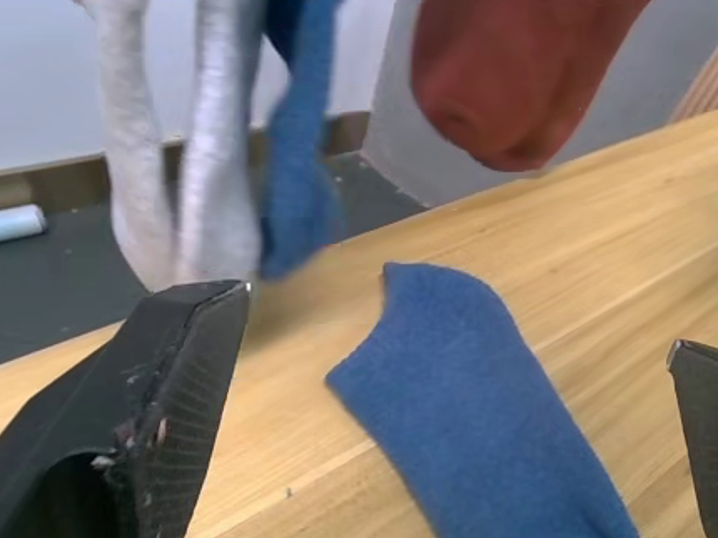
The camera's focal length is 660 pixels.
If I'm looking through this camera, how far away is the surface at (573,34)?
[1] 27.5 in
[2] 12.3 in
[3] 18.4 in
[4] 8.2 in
[2] 12.3 in
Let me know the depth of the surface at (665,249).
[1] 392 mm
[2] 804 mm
[1] 392 mm
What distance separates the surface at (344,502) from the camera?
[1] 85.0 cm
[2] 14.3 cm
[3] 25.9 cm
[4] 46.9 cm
[3] 25.9 cm
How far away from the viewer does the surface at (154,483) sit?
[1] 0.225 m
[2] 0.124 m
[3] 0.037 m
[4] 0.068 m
[4] 0.068 m
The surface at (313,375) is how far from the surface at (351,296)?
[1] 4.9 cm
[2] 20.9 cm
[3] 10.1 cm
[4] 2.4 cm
[1] 4.9 cm
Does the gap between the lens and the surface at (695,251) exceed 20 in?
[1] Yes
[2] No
[2] No
